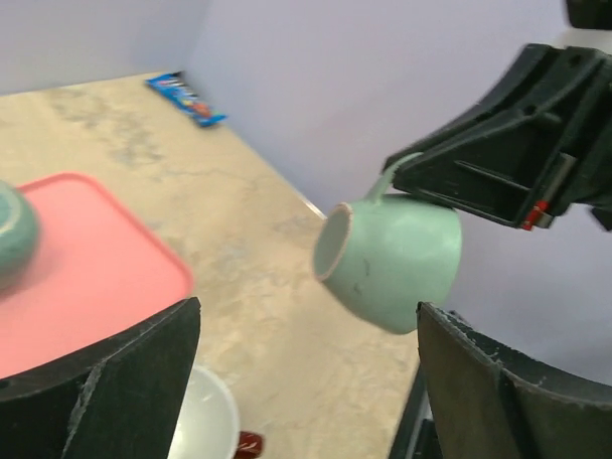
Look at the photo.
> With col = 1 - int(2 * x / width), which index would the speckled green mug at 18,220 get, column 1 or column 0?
Column 1
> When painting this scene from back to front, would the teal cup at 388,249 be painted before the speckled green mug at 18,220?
No
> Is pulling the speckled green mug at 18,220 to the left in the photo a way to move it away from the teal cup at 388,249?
Yes
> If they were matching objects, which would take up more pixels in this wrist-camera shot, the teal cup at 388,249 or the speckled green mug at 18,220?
The teal cup
